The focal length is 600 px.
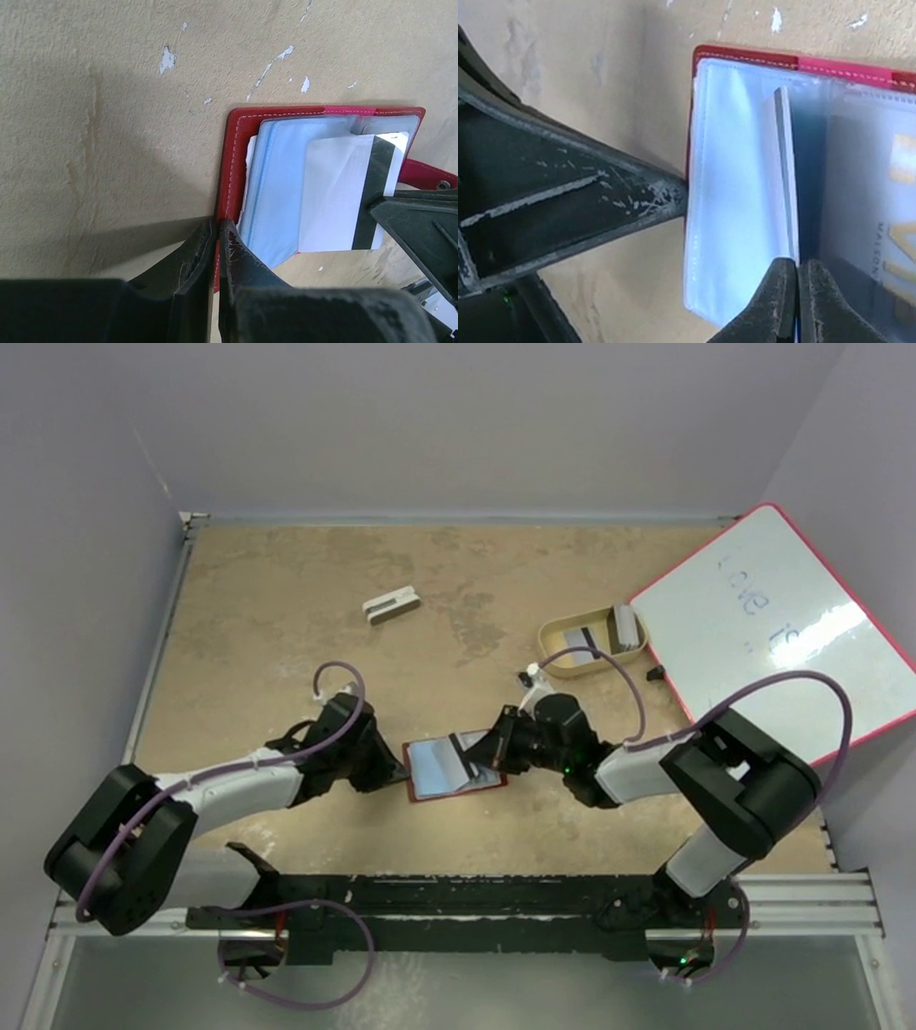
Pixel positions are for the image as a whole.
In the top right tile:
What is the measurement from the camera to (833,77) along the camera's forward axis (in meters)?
0.161

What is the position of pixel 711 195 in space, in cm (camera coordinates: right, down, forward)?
(0.9, 0.8, 21.0)

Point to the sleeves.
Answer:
(781,163)

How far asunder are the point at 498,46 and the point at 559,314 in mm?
205

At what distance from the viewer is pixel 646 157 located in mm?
279

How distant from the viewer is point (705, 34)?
0.742 ft

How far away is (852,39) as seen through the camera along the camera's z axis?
159 millimetres

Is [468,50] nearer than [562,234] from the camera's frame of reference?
No

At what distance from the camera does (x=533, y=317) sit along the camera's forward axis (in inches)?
17.45

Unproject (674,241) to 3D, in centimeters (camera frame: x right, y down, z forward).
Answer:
(-0.4, 3.1, 26.7)

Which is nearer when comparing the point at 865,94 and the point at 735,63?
the point at 865,94

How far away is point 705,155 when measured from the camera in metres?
0.211

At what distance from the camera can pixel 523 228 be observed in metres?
0.230

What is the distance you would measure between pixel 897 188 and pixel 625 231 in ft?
0.395

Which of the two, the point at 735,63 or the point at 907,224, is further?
the point at 735,63

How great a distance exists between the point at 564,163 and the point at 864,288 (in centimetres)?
12.6

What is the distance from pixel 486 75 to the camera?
0.811 ft

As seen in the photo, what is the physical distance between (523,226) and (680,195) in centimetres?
5.7
